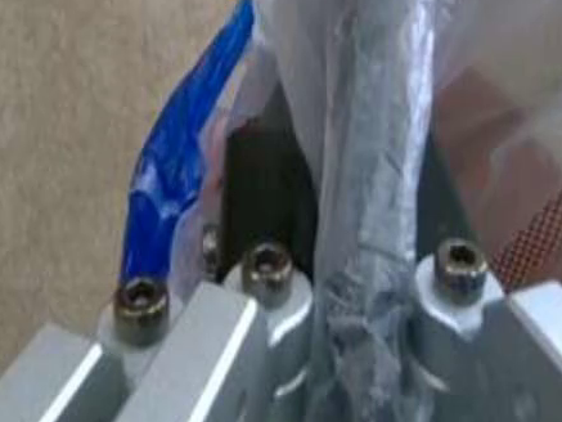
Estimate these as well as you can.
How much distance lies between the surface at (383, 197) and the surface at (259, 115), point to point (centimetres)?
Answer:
3.7
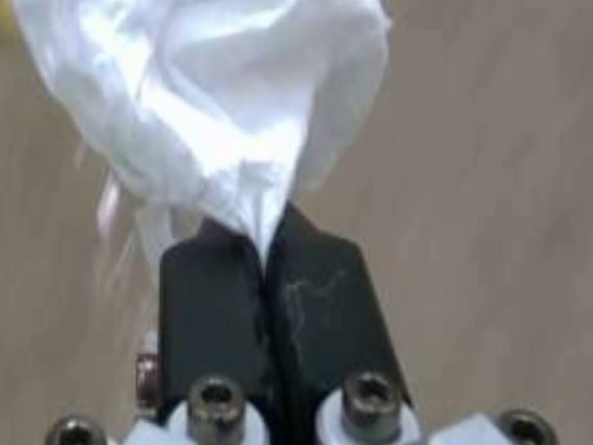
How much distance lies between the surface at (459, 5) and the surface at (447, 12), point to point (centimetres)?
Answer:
0.9
